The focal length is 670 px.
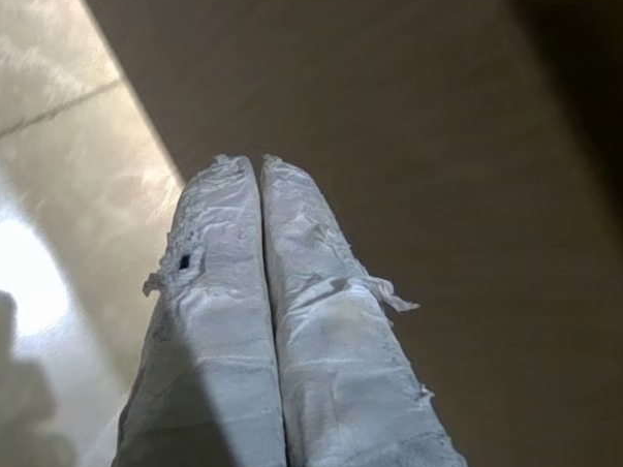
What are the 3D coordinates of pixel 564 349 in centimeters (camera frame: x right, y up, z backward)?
(7.6, -3.6, -22.2)

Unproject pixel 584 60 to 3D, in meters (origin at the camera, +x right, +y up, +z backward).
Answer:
(0.060, 0.039, -0.160)

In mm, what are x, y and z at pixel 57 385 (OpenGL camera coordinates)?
(-209, -126, -526)

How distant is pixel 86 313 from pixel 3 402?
0.096 metres

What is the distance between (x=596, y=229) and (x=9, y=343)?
18.22 inches

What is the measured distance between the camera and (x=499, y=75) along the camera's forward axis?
18.1 cm

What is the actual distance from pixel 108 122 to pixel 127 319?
17.3 cm

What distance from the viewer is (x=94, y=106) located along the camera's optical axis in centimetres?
56.0

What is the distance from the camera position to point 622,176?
0.169 m

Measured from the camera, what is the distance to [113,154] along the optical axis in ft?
1.850

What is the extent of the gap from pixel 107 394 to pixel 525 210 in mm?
438

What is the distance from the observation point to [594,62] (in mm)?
158

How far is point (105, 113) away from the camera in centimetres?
56.4

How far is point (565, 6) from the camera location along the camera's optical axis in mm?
155

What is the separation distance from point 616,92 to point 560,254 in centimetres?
5.6

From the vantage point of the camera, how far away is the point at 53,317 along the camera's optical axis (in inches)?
20.83

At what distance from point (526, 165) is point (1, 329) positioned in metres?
0.452

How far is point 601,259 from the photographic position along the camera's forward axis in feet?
0.621
